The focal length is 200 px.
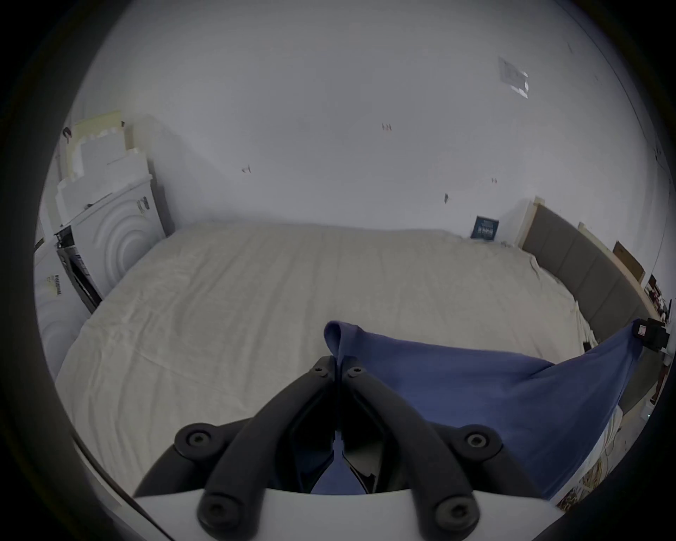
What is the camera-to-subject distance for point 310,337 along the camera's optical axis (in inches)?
16.65

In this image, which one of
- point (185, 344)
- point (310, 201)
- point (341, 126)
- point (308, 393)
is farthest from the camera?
point (310, 201)

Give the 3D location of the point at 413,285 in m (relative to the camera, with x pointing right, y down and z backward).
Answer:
(0.230, 0.044, -0.581)

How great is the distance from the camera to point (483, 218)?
893mm

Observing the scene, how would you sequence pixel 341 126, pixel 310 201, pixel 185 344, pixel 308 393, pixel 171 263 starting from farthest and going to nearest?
pixel 310 201, pixel 341 126, pixel 171 263, pixel 185 344, pixel 308 393

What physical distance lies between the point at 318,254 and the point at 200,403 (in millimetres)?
569

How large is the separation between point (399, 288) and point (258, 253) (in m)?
0.500

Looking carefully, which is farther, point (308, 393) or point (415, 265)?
point (415, 265)

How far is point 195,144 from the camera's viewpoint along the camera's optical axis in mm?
717

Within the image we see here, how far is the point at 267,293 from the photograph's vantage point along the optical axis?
20.60 inches

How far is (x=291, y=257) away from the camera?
0.677 m

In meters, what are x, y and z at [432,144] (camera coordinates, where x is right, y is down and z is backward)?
(0.418, -0.568, -0.712)

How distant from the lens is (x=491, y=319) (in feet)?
1.519

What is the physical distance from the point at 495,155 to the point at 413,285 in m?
0.847

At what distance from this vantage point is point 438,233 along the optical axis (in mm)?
908

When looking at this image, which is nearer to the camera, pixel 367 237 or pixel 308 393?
pixel 308 393

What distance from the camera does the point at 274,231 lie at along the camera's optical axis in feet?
2.747

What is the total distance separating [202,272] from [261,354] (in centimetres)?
39.9

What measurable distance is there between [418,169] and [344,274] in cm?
61.5

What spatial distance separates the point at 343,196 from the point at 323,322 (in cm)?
64.2

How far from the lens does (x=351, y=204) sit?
912 mm

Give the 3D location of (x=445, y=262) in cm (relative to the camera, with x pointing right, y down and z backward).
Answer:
(41.2, -3.3, -69.6)

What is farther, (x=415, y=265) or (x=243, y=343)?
(x=415, y=265)
